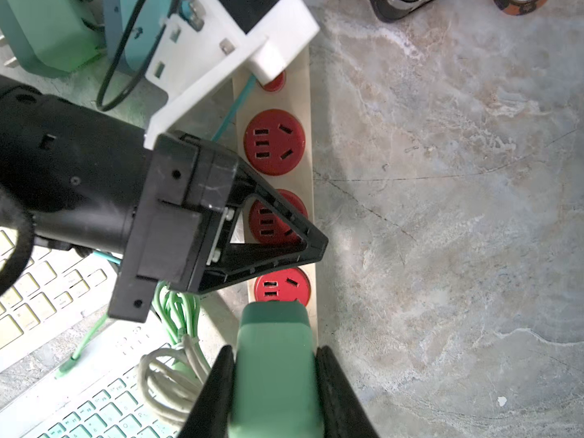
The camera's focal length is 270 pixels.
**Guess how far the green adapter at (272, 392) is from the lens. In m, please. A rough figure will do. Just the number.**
0.08

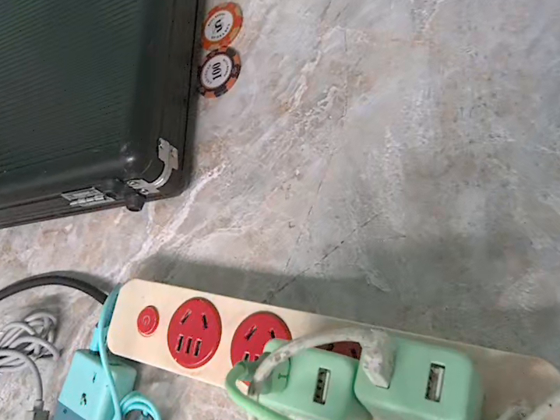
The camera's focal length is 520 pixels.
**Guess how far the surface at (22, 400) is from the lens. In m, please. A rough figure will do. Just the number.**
0.38

